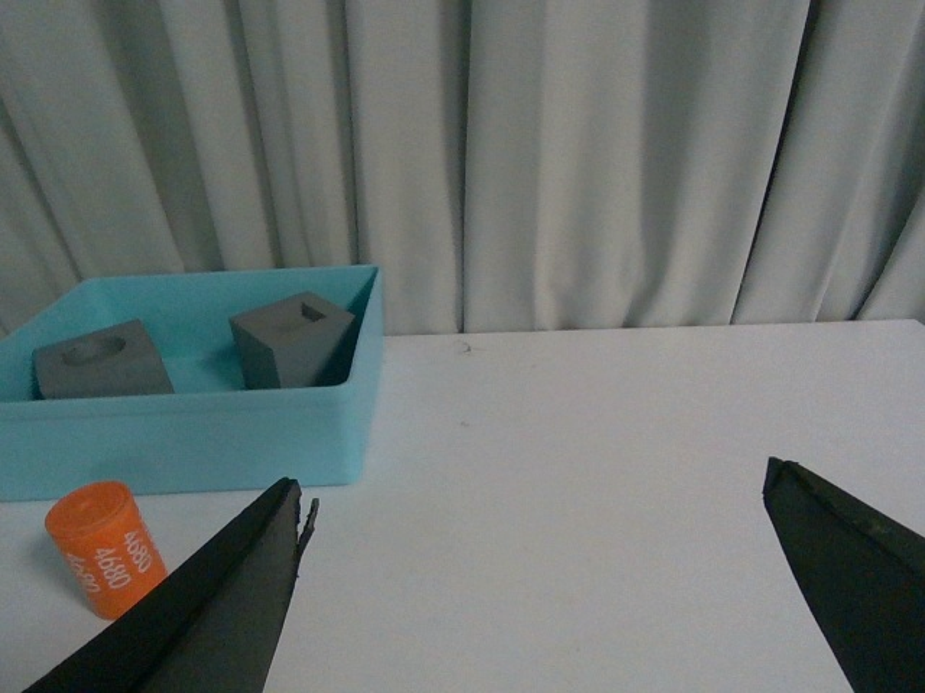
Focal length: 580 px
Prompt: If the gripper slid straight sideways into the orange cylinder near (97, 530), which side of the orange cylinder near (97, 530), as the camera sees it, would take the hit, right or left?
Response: Right

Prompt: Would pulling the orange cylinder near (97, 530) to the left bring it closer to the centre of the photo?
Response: No

